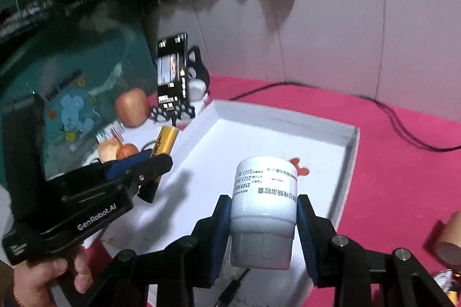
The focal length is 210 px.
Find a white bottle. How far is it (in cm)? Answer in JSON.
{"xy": [264, 209], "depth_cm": 9.9}
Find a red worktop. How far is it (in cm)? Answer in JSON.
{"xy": [422, 181], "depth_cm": 23.9}
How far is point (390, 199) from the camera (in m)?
0.235
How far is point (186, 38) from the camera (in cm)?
37.1
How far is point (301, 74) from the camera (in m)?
0.418
